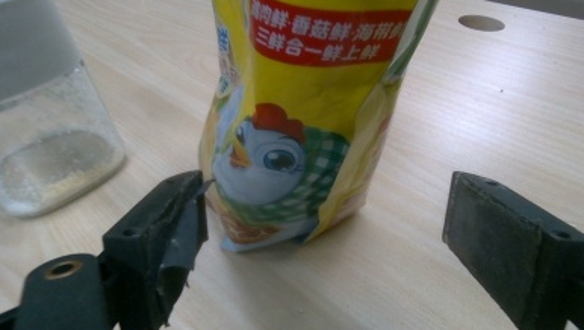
> Judging from the image, how far is the jar at column 40, row 112 from the yellow pouch at column 307, row 112? Roughly is fine. Spell it out.
one hundred forty-three millimetres
> How far does the camera sit from the jar at column 40, row 112? Roughly is fine. Spell it out.
one hundred sixty millimetres
> Give the depth of the spot at pixel column 524, row 227 relative to the camera. Roughly is fine. Spell it out.
sixty-eight millimetres
> Is the separation between the spot at pixel column 27, row 11 and the camera under 290 millimetres?
yes
> Which one is closer to the lens, the yellow pouch at column 307, row 112 or the spot at pixel column 29, row 149, in this image?
the yellow pouch at column 307, row 112
> The spot at pixel column 430, row 41 or the spot at pixel column 366, row 241, farther from camera?
the spot at pixel column 430, row 41
> Tell me the distance from the camera to the spot at pixel column 168, row 65. Roughly is fine. Spell it out.
three hundred ten millimetres
